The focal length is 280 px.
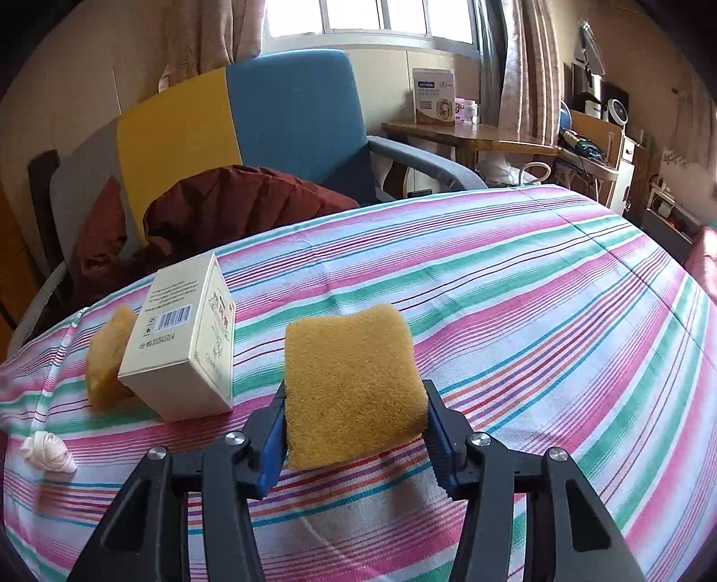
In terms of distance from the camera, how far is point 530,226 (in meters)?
0.26

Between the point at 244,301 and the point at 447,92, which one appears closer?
the point at 244,301

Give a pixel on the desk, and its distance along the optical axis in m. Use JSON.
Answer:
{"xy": [516, 314], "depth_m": 0.172}

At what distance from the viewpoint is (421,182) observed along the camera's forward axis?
1237 mm

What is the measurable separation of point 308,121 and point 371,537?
0.85m

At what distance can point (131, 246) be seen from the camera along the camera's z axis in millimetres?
620

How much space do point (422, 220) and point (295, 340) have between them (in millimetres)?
220

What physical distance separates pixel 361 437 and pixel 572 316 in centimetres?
18.5

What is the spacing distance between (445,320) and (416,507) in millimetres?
116

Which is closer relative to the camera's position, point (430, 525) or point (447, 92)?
point (430, 525)

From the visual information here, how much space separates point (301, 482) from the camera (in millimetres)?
111

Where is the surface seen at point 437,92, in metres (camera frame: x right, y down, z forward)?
(0.292, -0.796, 0.722)

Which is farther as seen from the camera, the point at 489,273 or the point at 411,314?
the point at 489,273

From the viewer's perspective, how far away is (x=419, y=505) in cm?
9.7

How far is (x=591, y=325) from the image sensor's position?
6.08 inches

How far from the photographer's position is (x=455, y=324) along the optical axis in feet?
0.56

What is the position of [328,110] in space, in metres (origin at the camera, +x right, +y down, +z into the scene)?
(-0.081, -0.586, 0.640)

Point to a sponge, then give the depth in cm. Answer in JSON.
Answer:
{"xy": [351, 384], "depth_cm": 10.1}

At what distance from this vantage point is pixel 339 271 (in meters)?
0.23
